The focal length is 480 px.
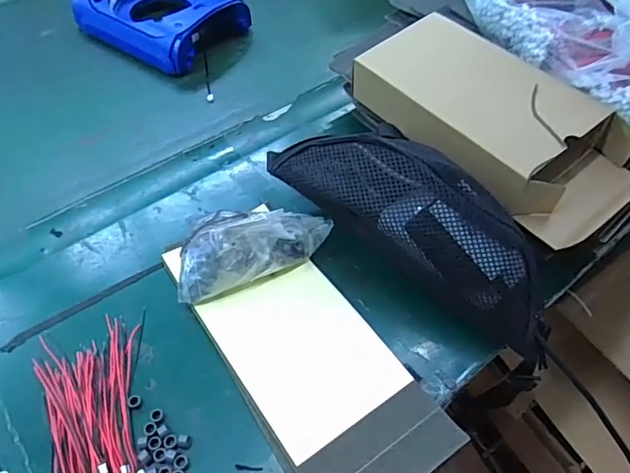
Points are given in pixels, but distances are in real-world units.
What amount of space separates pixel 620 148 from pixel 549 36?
12.7cm

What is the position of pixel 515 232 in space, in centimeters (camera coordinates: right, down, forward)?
(16.6, -0.3, 40.1)

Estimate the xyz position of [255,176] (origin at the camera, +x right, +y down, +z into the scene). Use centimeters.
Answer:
(-6.8, -6.9, 55.4)

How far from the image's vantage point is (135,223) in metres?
0.50

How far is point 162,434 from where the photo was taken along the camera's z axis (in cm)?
36.5

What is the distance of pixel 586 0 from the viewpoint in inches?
19.73

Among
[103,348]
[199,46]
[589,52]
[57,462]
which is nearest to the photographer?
[57,462]

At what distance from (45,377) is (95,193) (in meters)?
0.21

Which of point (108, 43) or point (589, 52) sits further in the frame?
point (108, 43)

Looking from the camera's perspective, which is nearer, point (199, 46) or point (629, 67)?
point (629, 67)

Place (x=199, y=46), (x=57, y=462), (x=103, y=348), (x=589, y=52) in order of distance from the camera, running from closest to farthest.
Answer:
(x=57, y=462) → (x=103, y=348) → (x=589, y=52) → (x=199, y=46)

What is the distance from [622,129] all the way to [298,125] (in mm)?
346

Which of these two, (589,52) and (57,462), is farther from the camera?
(589,52)

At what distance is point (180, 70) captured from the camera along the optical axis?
66.1 centimetres

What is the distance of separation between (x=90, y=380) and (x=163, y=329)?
71 millimetres

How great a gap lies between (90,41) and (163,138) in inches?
10.35

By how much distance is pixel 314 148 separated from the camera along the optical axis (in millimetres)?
444

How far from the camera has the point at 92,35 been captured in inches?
28.00

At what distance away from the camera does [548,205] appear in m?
0.45

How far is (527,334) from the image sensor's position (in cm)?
40.6

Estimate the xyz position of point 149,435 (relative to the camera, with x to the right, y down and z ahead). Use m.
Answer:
(-0.128, 0.154, 0.365)

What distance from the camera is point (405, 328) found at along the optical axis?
0.43m

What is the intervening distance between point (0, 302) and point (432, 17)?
52.7 centimetres
